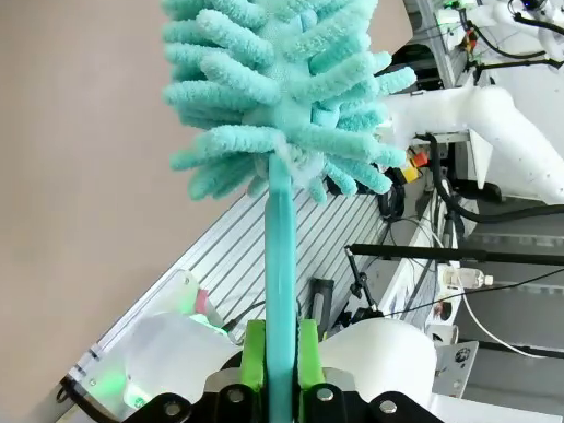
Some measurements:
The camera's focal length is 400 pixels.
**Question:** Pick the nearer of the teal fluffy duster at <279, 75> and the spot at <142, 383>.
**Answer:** The teal fluffy duster at <279, 75>

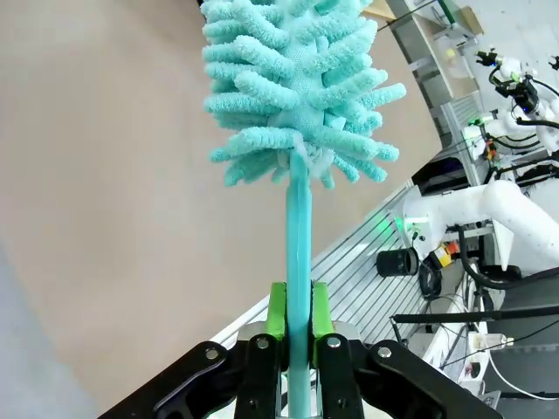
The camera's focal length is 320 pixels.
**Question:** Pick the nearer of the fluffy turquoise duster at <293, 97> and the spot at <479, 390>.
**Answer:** The fluffy turquoise duster at <293, 97>

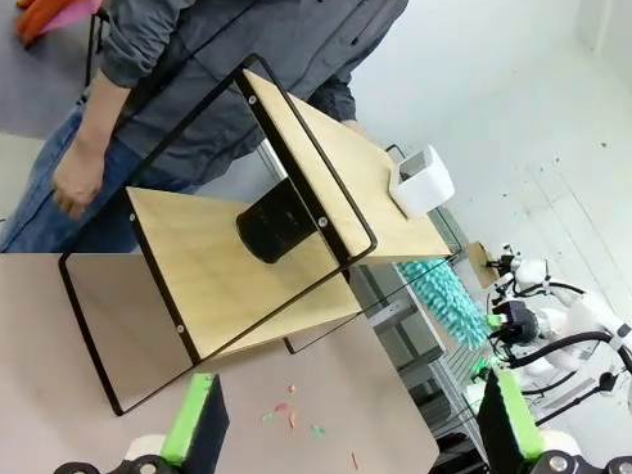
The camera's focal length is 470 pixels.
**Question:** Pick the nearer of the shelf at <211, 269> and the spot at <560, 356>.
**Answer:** The shelf at <211, 269>

